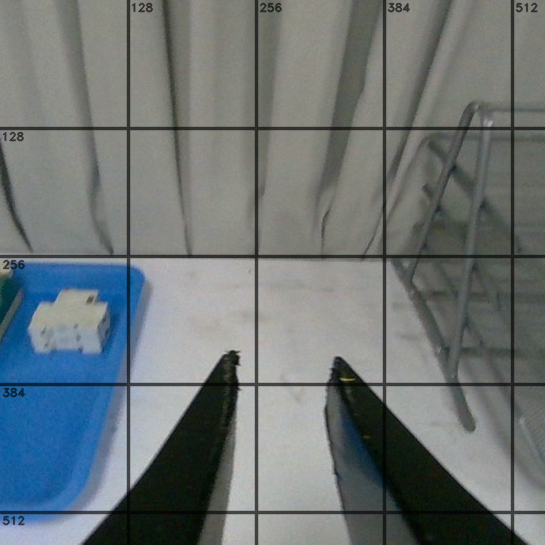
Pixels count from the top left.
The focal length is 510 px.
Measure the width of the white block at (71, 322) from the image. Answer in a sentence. The physical width of the white block at (71, 322) comes out to 8.1cm.
